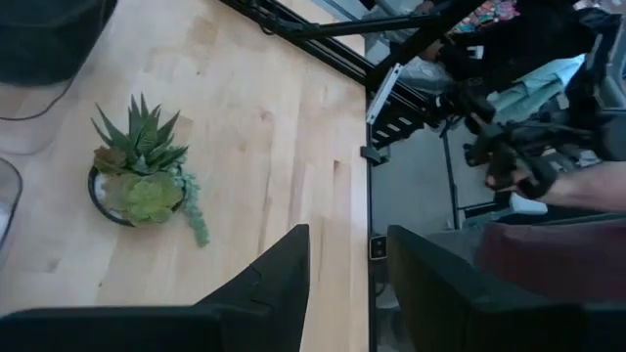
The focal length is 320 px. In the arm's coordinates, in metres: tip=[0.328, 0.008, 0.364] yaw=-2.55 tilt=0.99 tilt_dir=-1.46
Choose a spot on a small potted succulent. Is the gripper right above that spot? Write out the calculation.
Small potted succulent: pixel (142, 185)
Where the gripper would land: (146, 312)
Offset right in the image: about -0.046 m
Offset up in the image: about 0.123 m
Image right, in the arm's axes = (cos(yaw), sin(yaw)) = (cos(-2.55), sin(-2.55)) = (-0.830, -0.558)
Image up, in the arm's axes = (-sin(yaw), cos(yaw)) = (0.558, -0.830)
Move = offset right * image right + offset up * image up = -0.046 * (-0.830, -0.558) + 0.123 * (0.558, -0.830) = (0.107, -0.076) m
Target = tip + move = (0.328, 0.008) + (0.107, -0.076) = (0.435, -0.068) m
Distance to move = sqrt(0.107^2 + (-0.076)^2) = 0.131 m
Lined up (within 0.02 m)? 0.131 >= 0.02, so no
